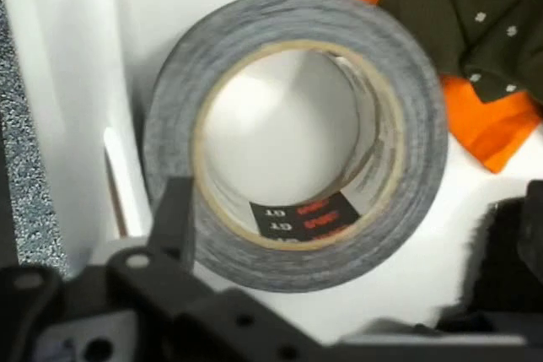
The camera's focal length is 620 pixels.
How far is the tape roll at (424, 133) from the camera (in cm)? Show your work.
Physical span ≈ 11.5 cm
Edge pixels: (142, 162), (445, 119)
Apparent span = √((445 - 142)² + (162 - 119)²) = 306 px
Distance = focal length × physical span / apparent span = 620 × 11.5 / 306 = 23.3 cm
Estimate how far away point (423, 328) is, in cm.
30.7
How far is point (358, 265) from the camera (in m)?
0.249
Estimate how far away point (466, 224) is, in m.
0.305
